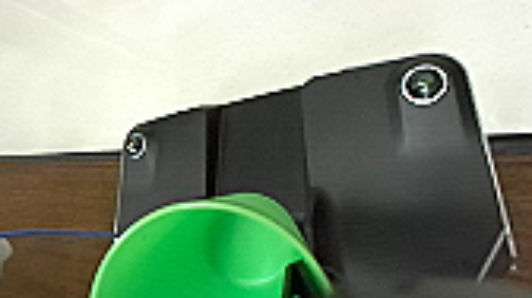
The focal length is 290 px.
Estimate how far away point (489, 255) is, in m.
0.32
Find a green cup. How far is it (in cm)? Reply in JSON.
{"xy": [210, 255], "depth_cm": 18.1}
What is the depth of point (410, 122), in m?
0.39
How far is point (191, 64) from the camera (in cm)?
93.2
